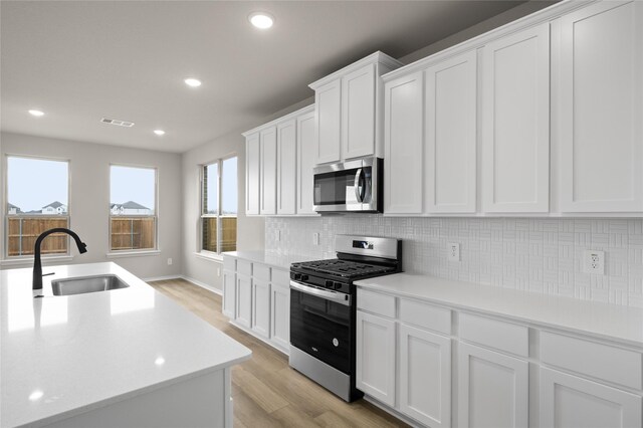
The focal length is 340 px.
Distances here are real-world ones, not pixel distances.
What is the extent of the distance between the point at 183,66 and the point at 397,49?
6.20ft

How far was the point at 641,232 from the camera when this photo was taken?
5.68 feet

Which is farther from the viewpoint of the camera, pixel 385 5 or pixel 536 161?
pixel 385 5

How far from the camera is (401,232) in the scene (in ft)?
9.32

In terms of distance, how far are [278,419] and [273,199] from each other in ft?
7.36

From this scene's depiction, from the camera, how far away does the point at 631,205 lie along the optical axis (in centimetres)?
153

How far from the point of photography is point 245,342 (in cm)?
368

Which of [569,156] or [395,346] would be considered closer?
[569,156]

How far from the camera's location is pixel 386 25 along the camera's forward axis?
7.98 feet

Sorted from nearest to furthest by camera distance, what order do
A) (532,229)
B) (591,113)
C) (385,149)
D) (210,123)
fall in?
(591,113) < (532,229) < (385,149) < (210,123)

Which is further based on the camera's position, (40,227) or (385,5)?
(40,227)

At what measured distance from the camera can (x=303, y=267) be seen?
2.85 metres

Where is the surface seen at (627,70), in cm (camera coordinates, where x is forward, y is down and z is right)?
(155, -65, 139)

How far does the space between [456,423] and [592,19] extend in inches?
86.5

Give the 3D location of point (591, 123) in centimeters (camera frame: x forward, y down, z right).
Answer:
(165, -44, 131)

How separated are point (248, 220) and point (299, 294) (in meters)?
2.40

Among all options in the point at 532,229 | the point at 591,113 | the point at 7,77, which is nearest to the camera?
the point at 591,113

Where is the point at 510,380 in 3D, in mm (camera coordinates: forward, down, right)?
(1671, 818, 932)

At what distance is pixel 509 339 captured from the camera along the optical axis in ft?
5.44

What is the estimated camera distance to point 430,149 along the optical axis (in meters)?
2.31

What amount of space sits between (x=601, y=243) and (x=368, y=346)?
150 cm

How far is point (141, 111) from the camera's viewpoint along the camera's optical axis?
431 centimetres

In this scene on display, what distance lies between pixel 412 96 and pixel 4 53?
3.32m
